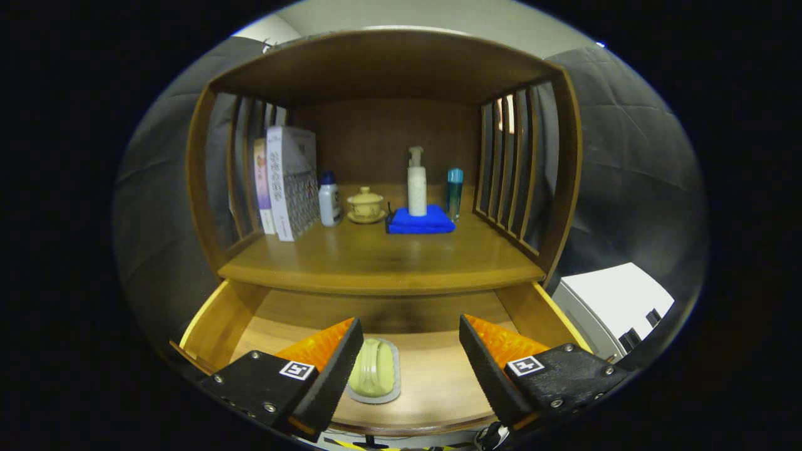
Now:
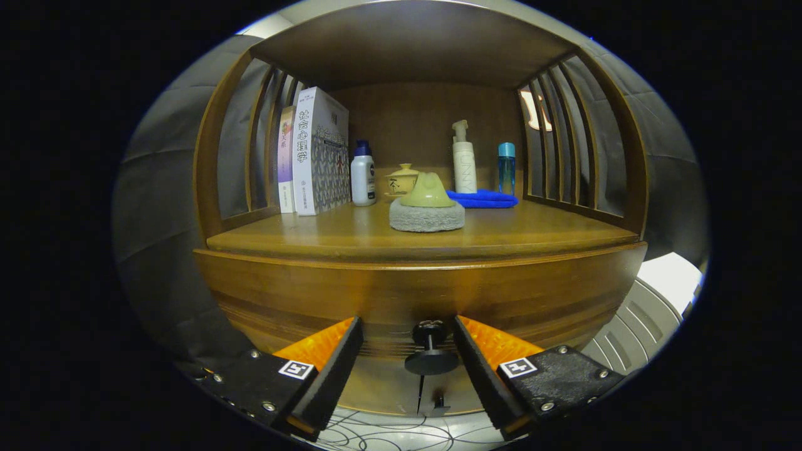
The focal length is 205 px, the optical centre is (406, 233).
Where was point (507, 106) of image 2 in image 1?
[469, 122]
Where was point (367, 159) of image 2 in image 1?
[332, 188]
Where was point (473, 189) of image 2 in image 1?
[423, 210]
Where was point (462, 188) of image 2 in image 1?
[413, 210]
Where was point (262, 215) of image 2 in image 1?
[251, 240]
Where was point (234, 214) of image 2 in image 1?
[231, 245]
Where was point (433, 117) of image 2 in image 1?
[393, 136]
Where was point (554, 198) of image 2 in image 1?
[494, 219]
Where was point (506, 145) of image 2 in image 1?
[455, 171]
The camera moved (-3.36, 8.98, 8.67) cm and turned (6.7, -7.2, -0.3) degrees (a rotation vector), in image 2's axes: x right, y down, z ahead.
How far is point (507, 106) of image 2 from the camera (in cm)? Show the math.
Match in image 1: (469, 122)
Lens distortion: too large to triangulate
Depth ≈ 37.6 cm
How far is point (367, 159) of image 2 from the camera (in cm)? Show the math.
Match in image 1: (332, 188)
Lens distortion: too large to triangulate
Depth ≈ 33.5 cm
